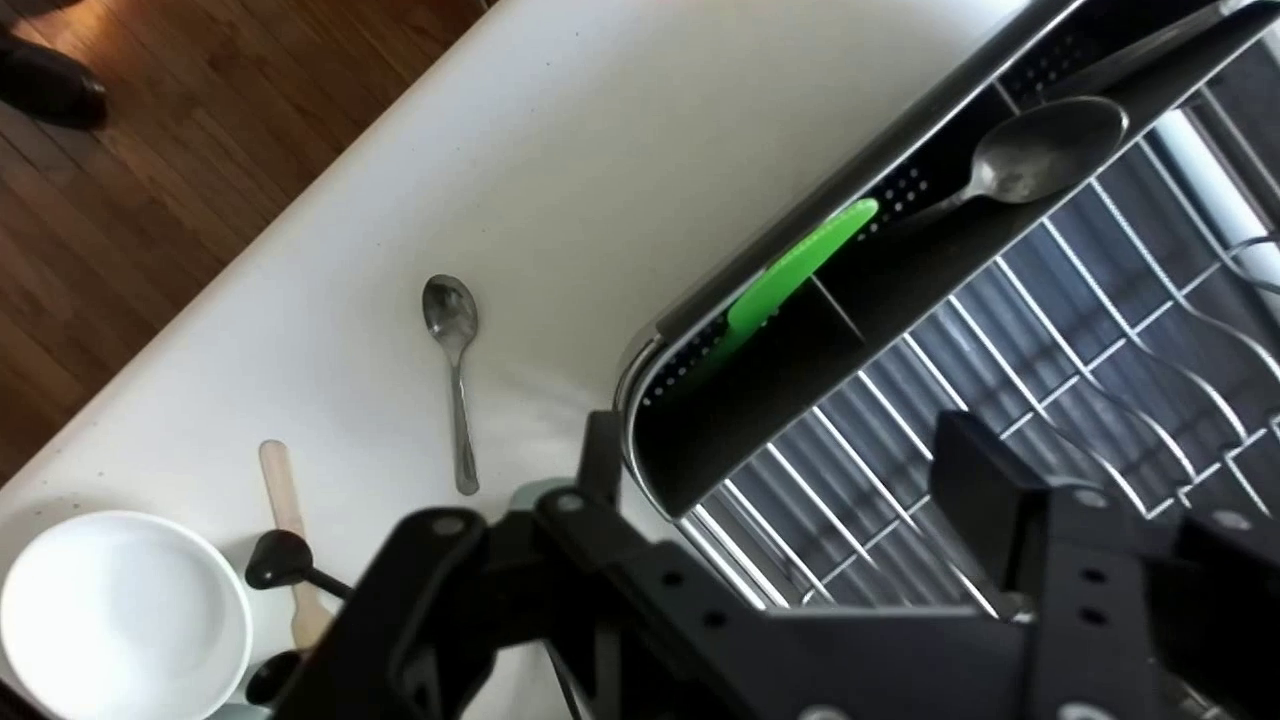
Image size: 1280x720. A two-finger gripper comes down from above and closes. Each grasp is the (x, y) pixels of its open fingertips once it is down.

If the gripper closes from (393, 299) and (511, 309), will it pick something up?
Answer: Yes

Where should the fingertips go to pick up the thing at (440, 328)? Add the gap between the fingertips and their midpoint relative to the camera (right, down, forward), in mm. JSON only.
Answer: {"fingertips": [[407, 312], [495, 315]], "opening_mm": 50, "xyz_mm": [-109, -28, 418]}

